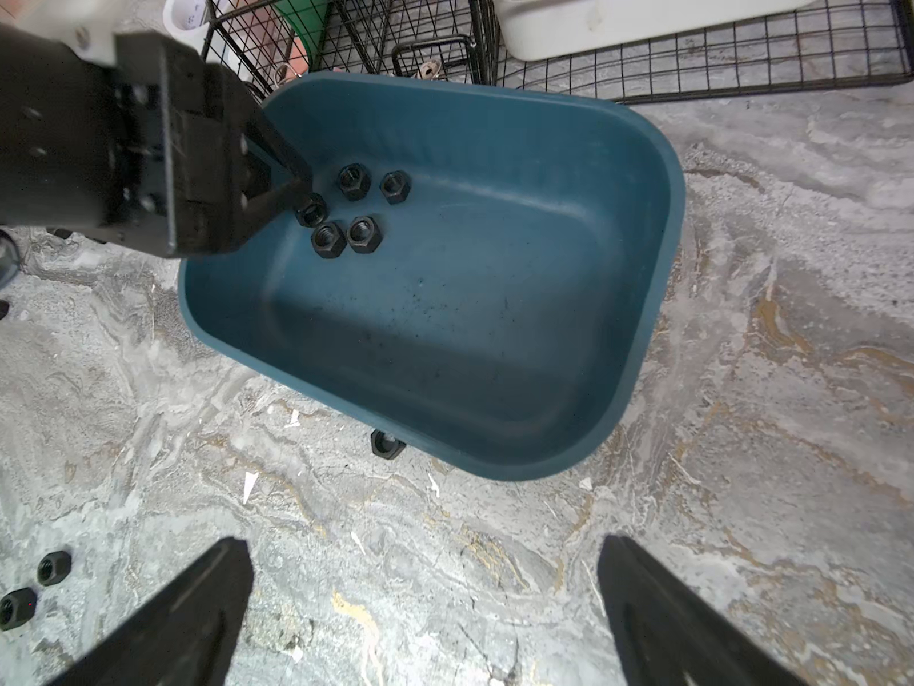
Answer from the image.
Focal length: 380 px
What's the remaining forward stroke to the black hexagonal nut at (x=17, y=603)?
3.9 in.
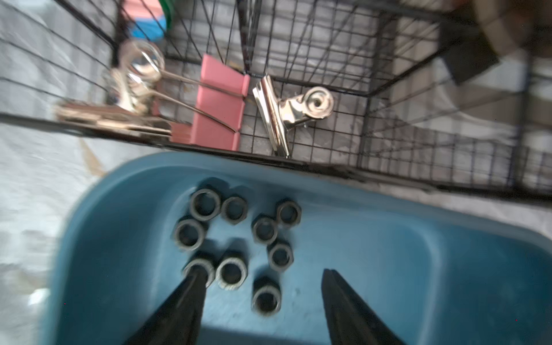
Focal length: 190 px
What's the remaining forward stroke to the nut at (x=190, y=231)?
1.6 in.
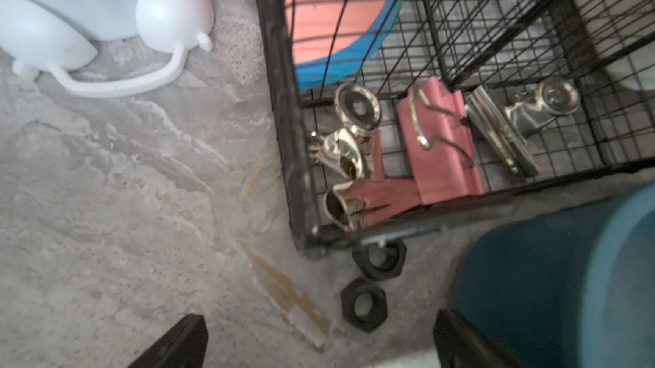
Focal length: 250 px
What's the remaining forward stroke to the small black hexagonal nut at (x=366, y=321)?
0.4 in.
